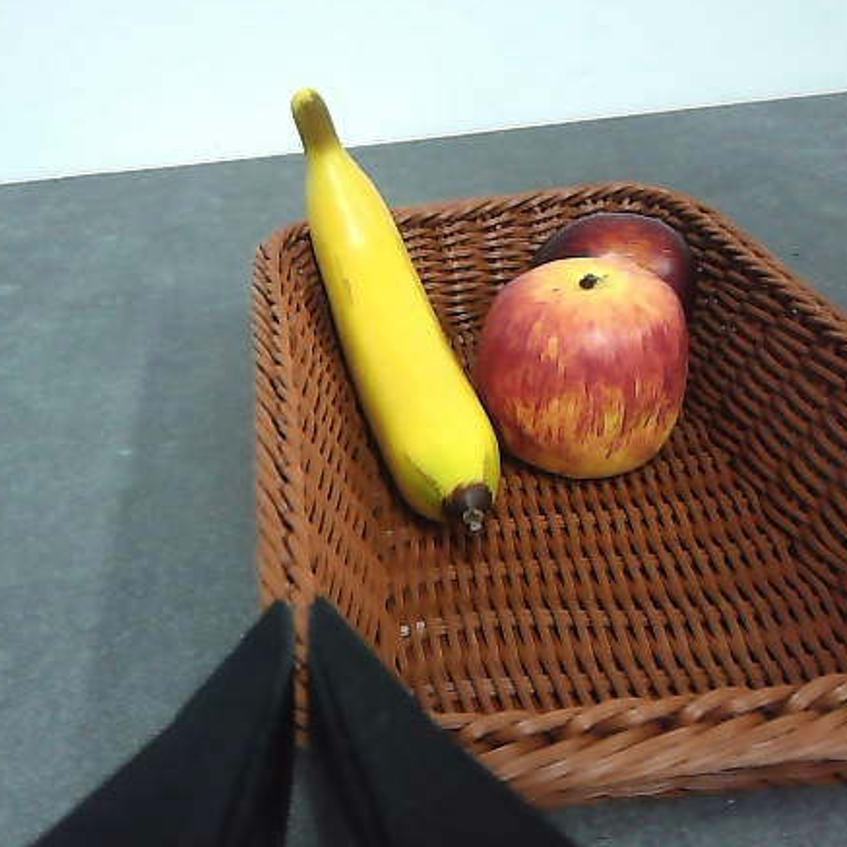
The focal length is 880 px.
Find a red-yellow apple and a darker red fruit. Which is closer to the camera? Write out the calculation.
Red-yellow apple: pixel (582, 365), depth ≈ 28.0 cm
Darker red fruit: pixel (623, 243), depth ≈ 33.1 cm
Depths: 28.0 < 33.1
Closer: red-yellow apple
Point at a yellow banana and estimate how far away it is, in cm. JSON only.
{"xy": [402, 336], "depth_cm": 32.1}
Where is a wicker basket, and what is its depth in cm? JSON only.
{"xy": [752, 702], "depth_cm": 17.5}
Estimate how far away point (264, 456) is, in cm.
25.7
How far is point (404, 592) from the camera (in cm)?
27.7
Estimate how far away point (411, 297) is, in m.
0.342
